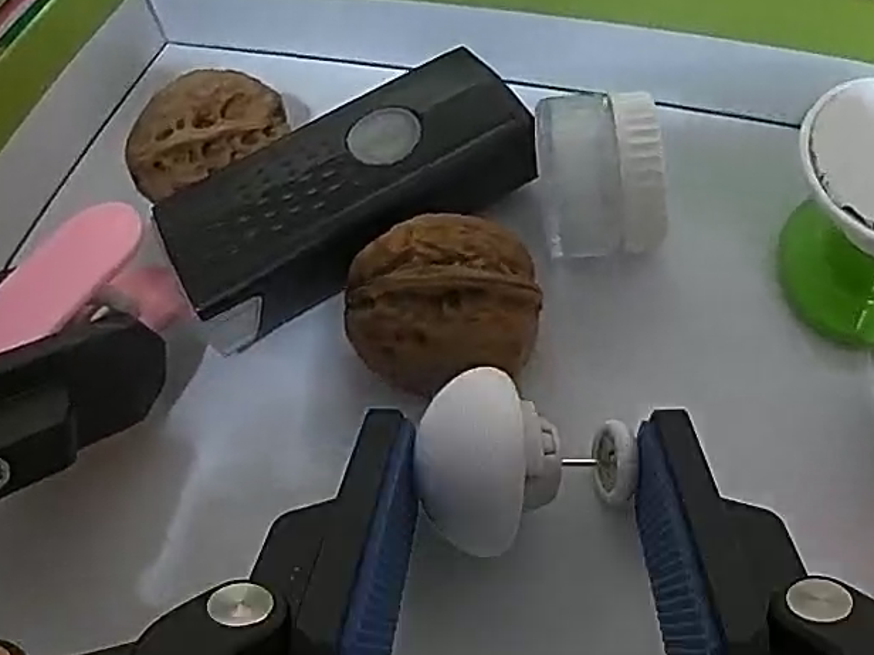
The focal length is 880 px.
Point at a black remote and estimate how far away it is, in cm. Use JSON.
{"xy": [258, 243], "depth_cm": 13.4}
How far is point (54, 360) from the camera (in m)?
0.110
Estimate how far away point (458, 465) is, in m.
0.109
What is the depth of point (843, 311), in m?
0.135
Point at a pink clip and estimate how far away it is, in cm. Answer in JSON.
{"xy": [85, 268], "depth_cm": 12.8}
